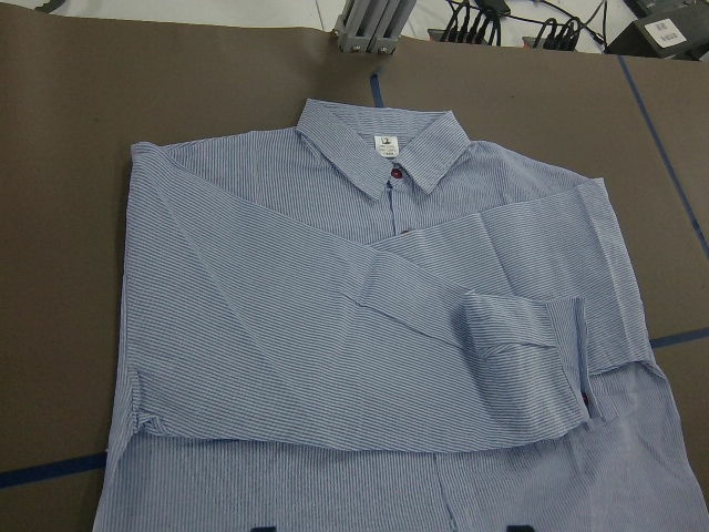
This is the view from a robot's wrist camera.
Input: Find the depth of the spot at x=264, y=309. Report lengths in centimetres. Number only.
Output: 43.1
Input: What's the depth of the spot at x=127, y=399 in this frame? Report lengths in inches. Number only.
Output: 14.8
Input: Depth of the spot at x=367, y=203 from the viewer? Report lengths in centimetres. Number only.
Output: 50.3
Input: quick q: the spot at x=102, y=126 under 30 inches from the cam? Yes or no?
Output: yes
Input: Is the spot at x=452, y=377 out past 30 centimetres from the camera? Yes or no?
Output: yes
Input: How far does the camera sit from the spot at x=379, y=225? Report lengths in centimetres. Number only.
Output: 49.8
